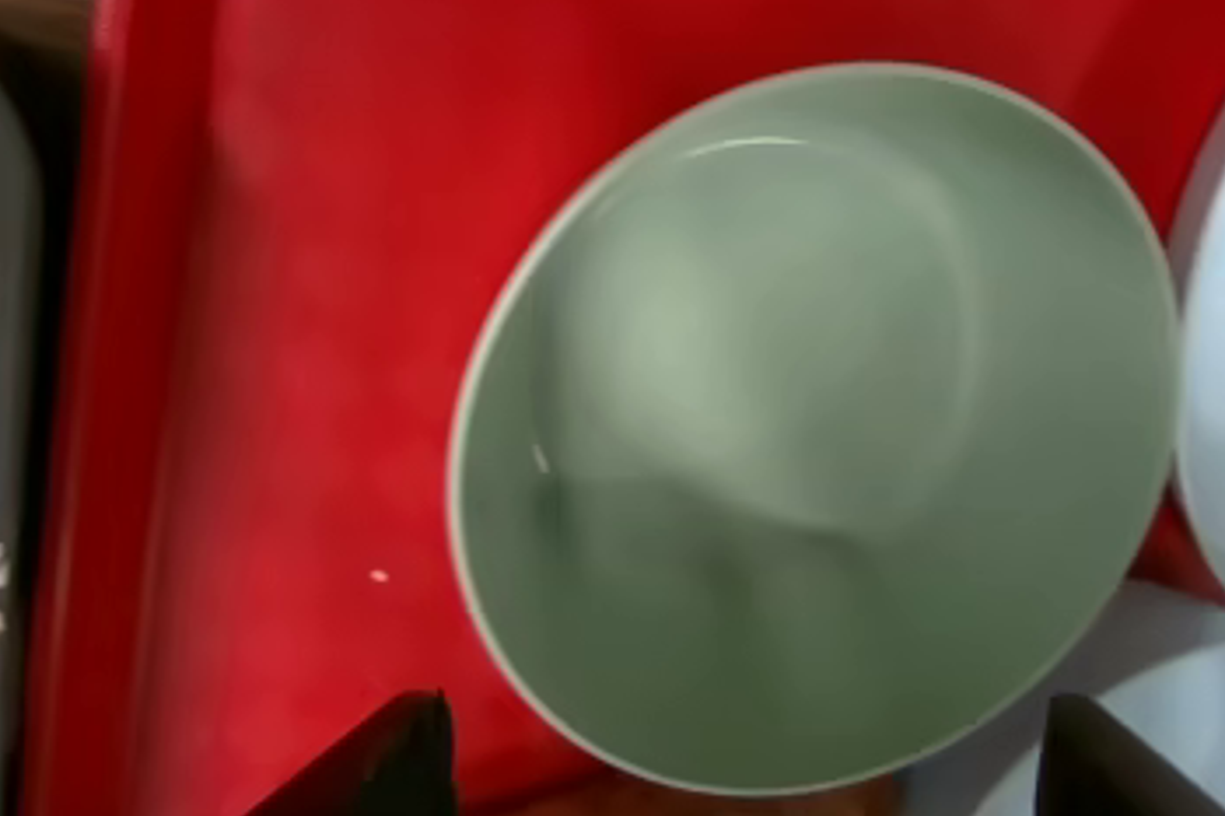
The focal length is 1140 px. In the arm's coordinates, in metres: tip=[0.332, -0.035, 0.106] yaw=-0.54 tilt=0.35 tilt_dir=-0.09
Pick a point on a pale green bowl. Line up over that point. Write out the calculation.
Pale green bowl: pixel (810, 450)
Spot straight below the gripper: (548, 360)
Error right in the picture ~ 0.051 m
Error up in the picture ~ -0.024 m
Picture right, in the arm's axes = (cos(yaw), sin(yaw)) = (cos(-0.54), sin(-0.54)) = (0.858, -0.514)
Picture up, in the arm's axes = (-sin(yaw), cos(yaw)) = (0.514, 0.858)
Move = error right * picture right + error up * picture up = 0.051 * (0.858, -0.514) + (-0.024) * (0.514, 0.858) = (0.031, -0.047) m
New position = tip + move = (0.332, -0.035) + (0.031, -0.047) = (0.363, -0.082) m
Distance to move = sqrt(0.031**2 + (-0.047)**2) = 0.056 m
Lined up already (within 0.02 m)? 0.056 >= 0.02, so no
